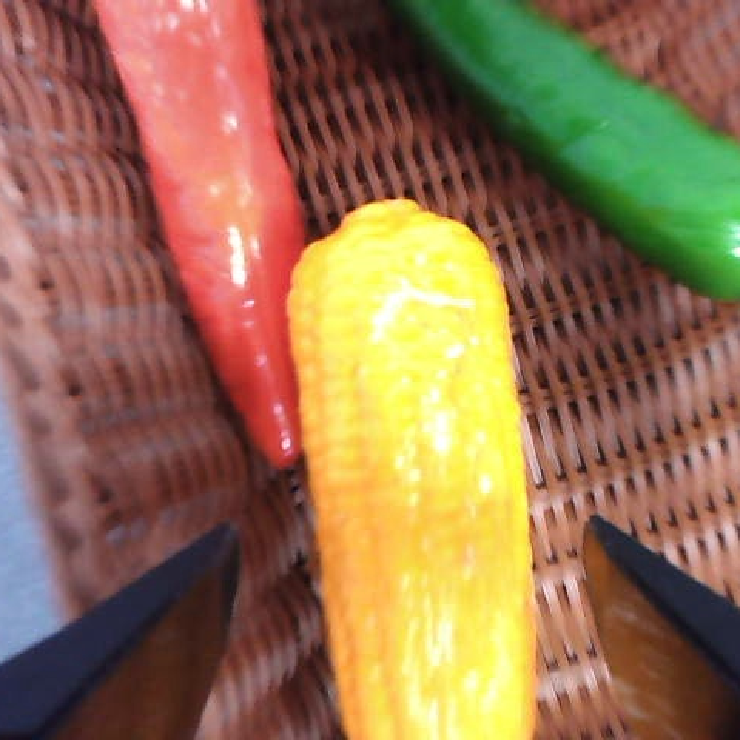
Seen from the camera, in which direction would pushing the green pepper at (688, 196) sideways never bring it nearer to the orange-yellow bumpy corn: right or left?
=> Right.
If the image were flipped so that left becomes right, which side of the orange-yellow bumpy corn would the green pepper at (688, 196) be on, right or left?
=> Left.
The basket at (729, 435) sits toward which compass direction, east or west, if this photo was taken with the camera level and looking north?
=> East.
